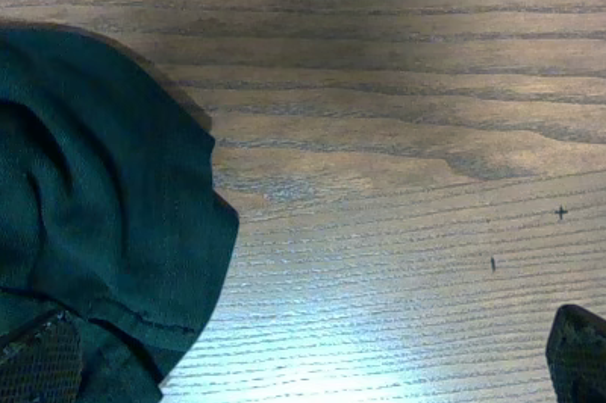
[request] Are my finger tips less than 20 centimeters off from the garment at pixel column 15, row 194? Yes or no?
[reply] Yes.
